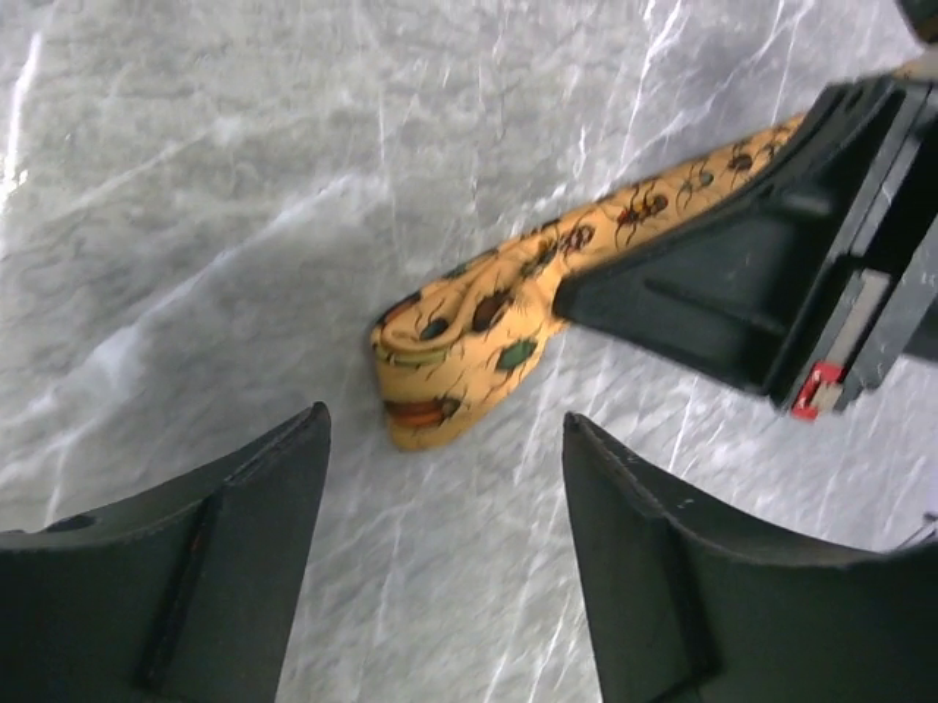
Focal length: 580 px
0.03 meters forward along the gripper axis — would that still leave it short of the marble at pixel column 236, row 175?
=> yes
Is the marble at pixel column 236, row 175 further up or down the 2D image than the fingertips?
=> up
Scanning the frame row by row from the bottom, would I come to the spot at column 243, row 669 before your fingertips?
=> yes
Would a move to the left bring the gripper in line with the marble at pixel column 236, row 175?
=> yes
